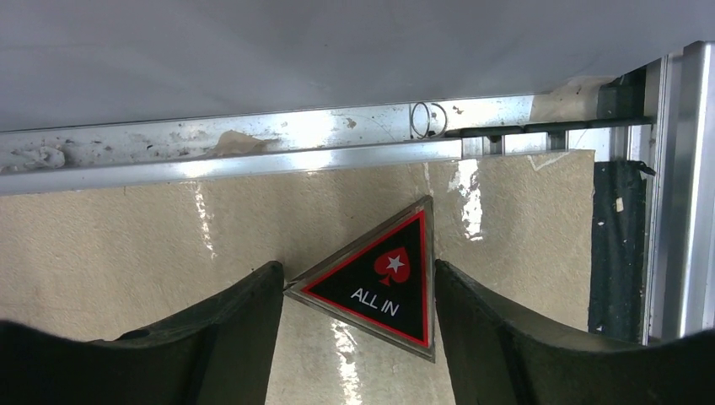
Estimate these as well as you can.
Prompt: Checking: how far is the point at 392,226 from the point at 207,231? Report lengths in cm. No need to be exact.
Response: 7

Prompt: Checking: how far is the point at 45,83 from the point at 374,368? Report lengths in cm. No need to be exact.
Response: 17

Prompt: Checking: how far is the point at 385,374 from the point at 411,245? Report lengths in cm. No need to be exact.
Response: 6

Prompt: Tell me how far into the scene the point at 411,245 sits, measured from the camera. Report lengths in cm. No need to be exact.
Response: 15

